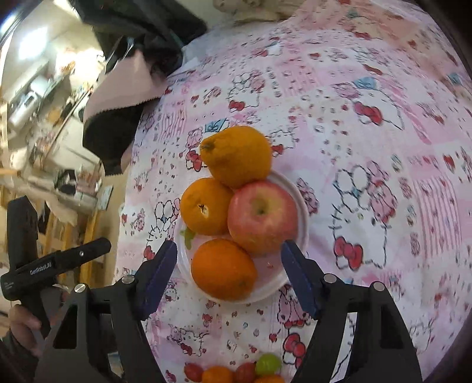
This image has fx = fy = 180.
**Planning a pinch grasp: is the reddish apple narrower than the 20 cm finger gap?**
yes

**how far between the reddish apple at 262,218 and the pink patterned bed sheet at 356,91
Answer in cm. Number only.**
28.8

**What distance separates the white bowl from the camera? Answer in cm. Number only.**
19.8

